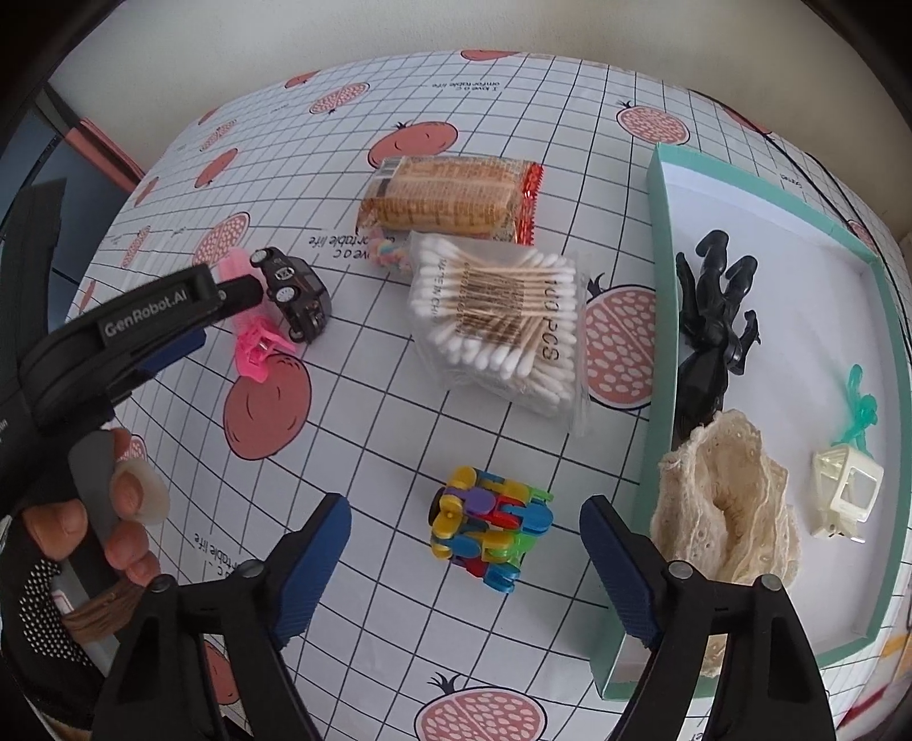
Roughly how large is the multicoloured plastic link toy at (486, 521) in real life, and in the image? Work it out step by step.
Physical size ≈ 3.7 cm
Edges: (462, 566), (510, 479)
Size in the image = √((510 - 462)² + (566 - 479)²) = 99 px
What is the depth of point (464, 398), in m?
0.163
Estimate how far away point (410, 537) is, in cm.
15.3
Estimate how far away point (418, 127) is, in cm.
21.9
